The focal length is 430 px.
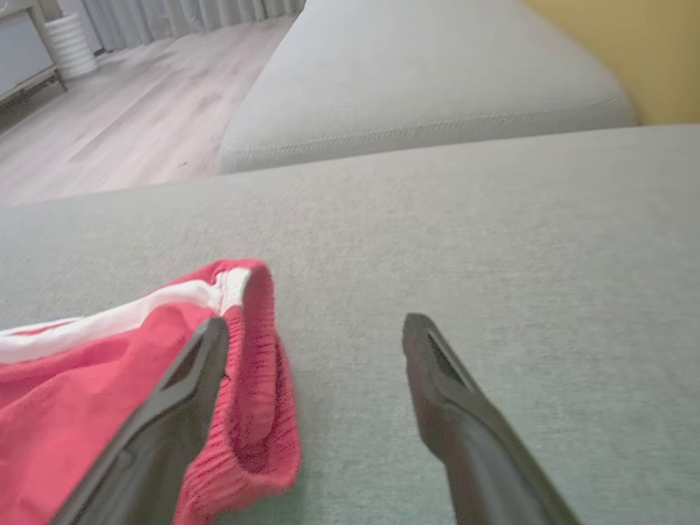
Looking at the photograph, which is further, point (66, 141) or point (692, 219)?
point (66, 141)

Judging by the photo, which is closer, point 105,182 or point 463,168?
point 463,168

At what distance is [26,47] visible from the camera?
7.699 ft

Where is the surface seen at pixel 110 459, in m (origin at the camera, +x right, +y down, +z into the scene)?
(-0.038, 0.032, 0.064)

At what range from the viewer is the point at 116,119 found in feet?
6.49

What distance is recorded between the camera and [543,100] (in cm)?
54.7

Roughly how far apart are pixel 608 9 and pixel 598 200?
0.51m

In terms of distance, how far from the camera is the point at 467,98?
22.17 inches

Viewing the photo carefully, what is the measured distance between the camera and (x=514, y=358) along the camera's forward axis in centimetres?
21.0

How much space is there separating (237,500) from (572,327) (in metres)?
0.17

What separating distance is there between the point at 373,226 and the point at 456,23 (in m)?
0.64

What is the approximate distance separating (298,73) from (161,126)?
1.31 meters

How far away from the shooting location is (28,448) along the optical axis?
7.15 inches

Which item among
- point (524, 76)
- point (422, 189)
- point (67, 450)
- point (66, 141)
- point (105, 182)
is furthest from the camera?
point (66, 141)

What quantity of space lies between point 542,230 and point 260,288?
0.18 m

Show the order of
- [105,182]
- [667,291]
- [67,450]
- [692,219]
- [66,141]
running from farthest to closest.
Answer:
[66,141]
[105,182]
[692,219]
[667,291]
[67,450]

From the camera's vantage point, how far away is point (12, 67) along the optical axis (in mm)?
2246

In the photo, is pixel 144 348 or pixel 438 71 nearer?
pixel 144 348

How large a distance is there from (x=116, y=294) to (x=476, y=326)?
232 millimetres

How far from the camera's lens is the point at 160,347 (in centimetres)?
19.2

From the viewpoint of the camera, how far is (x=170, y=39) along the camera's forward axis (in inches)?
136.70

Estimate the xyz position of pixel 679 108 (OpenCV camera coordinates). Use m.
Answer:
(0.369, -0.172, 0.523)

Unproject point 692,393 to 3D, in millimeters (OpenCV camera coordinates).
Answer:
(145, 56, 189)
